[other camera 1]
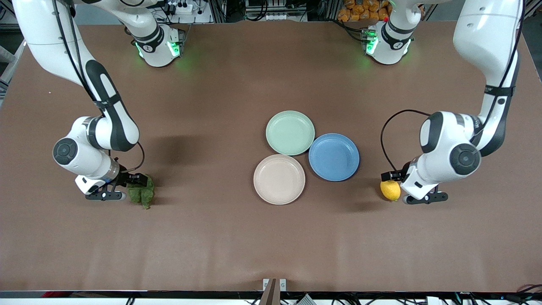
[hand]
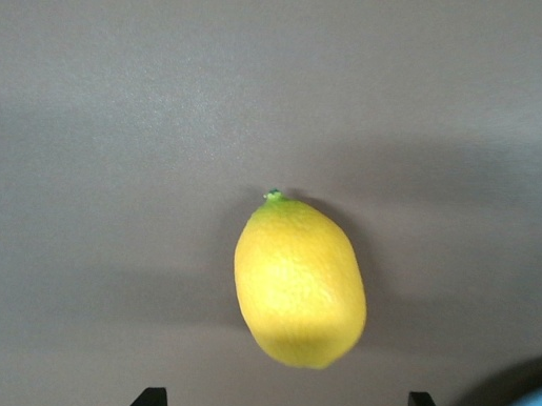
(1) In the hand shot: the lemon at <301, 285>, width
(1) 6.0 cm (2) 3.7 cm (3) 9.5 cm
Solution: (1) 6.0 cm
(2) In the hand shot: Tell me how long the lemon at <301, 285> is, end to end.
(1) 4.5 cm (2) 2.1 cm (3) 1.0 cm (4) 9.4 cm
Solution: (4) 9.4 cm
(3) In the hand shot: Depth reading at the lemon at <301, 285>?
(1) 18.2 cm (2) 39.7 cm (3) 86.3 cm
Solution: (1) 18.2 cm
